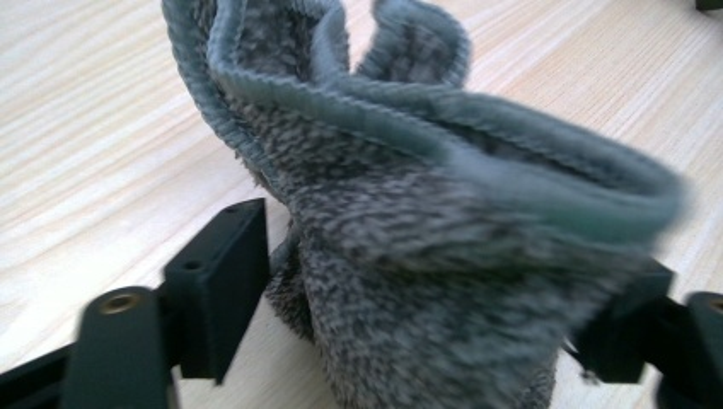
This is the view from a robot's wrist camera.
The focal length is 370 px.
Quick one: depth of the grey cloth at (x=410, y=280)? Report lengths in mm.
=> 61
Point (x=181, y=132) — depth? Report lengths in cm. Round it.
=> 16
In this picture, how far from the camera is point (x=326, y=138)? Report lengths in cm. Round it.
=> 6
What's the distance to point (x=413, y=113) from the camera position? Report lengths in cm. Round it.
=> 6
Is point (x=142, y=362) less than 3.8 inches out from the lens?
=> yes
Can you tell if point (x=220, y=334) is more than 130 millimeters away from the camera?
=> no
